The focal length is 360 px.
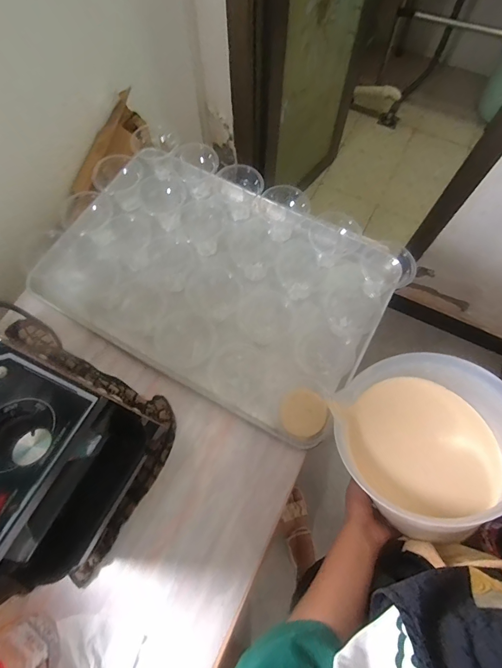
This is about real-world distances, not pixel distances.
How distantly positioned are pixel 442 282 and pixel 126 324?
3.732 feet

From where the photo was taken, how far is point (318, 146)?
168.7 centimetres

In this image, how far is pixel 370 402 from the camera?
461 mm

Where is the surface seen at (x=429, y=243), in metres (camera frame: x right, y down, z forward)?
(0.589, -0.298, 1.181)

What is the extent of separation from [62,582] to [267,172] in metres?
1.34

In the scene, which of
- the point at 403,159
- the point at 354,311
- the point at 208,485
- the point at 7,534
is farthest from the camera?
the point at 403,159

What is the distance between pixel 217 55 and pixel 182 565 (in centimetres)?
117.8

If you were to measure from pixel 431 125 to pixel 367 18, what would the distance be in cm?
76.3

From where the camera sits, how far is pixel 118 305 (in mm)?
648

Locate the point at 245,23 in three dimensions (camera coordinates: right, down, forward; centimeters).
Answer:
(-1.3, -77.8, 89.5)

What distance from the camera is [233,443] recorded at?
1.903ft

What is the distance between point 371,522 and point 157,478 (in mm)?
324

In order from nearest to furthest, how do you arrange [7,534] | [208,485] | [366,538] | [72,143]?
[7,534], [366,538], [208,485], [72,143]

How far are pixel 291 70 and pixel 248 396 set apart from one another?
1052mm

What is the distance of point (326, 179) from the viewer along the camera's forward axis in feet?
6.08

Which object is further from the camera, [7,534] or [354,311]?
[354,311]

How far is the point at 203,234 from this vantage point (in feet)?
2.31

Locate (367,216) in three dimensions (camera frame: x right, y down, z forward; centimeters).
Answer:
(57.0, -57.7, 175.4)

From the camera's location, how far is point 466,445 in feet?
1.46

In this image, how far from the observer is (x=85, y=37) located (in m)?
0.70

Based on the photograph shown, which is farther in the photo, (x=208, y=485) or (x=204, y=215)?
(x=204, y=215)

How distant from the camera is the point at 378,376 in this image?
456 millimetres

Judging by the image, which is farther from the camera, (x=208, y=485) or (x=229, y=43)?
(x=229, y=43)
